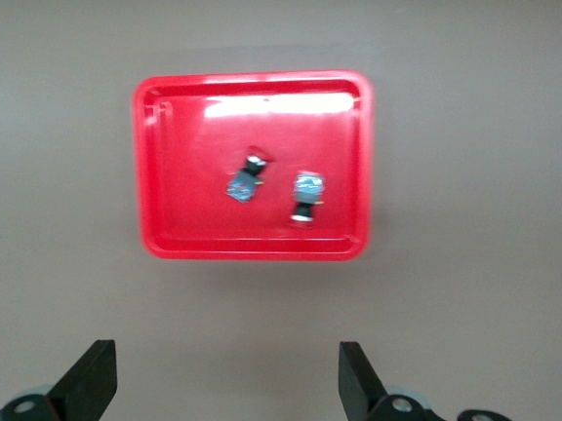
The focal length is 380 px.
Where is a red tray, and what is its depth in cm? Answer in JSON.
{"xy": [198, 124], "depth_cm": 56.0}
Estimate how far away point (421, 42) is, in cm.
51.5
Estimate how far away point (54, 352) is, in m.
0.647
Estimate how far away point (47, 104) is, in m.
0.578
